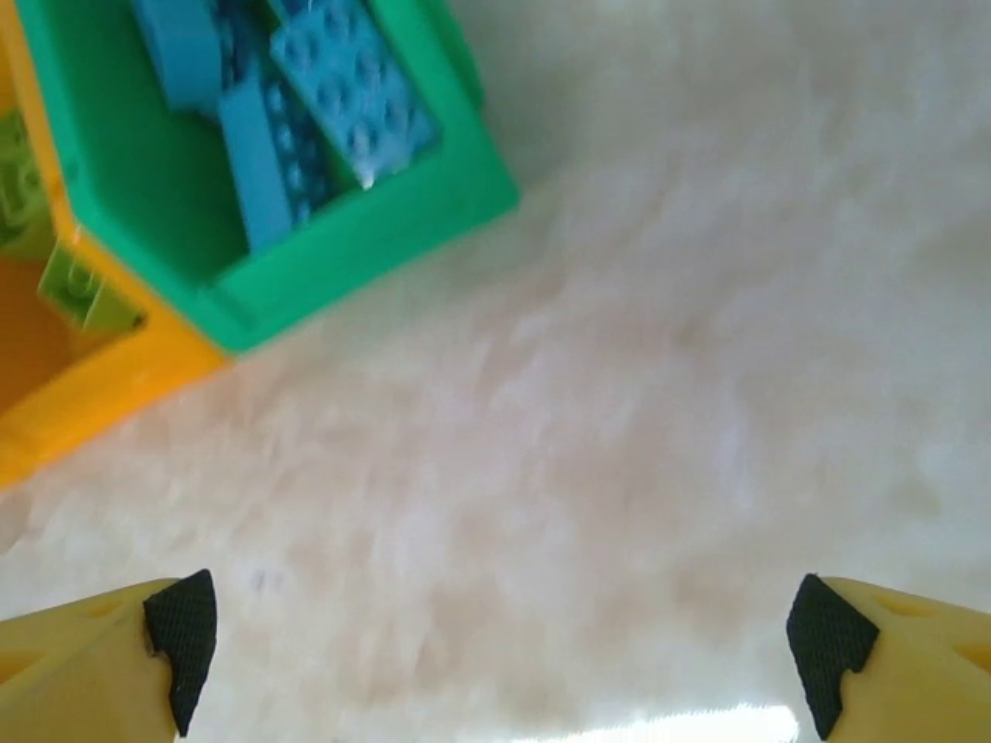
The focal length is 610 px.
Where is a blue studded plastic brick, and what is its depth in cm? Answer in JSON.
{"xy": [270, 135], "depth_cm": 21.7}
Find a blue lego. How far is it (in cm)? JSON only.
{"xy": [180, 34], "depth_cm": 20.6}
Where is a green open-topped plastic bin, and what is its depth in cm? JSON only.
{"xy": [146, 169], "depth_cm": 20.6}
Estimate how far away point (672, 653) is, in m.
0.195
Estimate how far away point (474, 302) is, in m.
0.225
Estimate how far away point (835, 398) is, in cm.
18.3
